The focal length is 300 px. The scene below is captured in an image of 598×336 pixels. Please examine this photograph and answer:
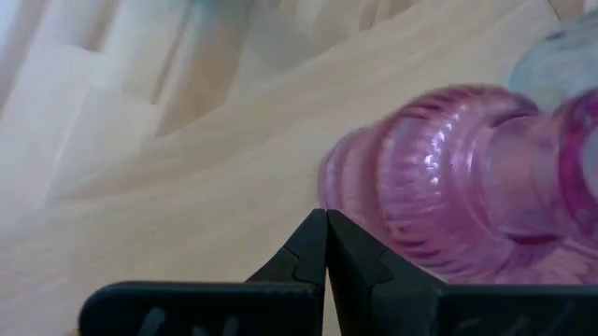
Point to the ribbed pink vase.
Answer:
[448, 177]

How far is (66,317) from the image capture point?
5.90 inches

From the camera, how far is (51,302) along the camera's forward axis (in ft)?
0.49

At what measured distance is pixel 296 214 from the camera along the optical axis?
0.557 feet

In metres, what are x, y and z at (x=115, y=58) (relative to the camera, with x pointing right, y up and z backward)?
(-0.129, 0.078, -0.208)

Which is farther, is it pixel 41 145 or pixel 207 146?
pixel 41 145

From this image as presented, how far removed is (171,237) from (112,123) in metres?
0.10

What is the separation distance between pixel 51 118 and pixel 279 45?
0.16 meters

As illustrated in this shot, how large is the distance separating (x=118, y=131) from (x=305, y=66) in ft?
0.44

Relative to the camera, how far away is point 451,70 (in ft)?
0.62

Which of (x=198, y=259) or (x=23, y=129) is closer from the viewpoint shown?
(x=198, y=259)

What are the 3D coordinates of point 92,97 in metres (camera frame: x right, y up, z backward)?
(-0.141, 0.050, -0.203)

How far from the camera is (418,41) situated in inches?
7.45

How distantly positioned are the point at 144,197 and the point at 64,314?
0.224ft

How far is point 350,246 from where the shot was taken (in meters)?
0.07

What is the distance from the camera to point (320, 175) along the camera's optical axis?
0.17 m

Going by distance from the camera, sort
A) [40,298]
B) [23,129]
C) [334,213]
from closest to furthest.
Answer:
1. [334,213]
2. [40,298]
3. [23,129]

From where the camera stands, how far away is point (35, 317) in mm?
148
